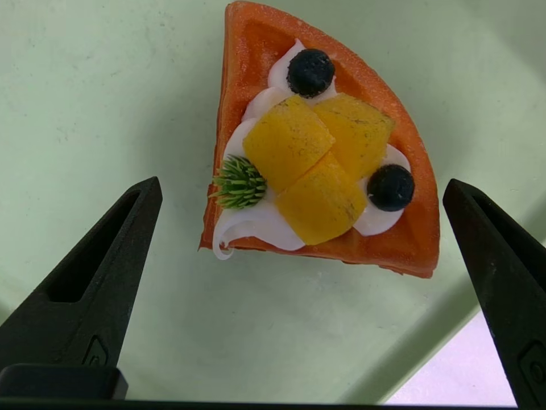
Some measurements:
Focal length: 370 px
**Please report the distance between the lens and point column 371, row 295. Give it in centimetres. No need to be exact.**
16 cm.

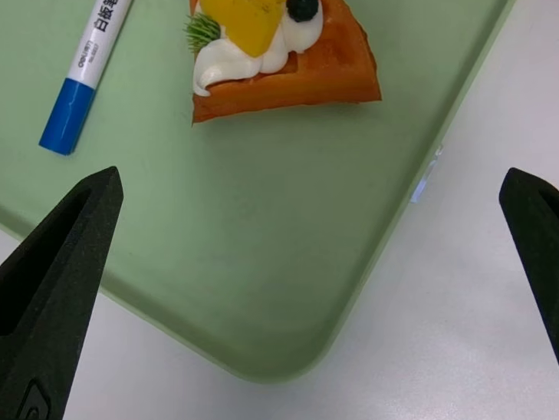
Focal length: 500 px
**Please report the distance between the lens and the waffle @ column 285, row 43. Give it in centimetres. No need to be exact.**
21 cm.

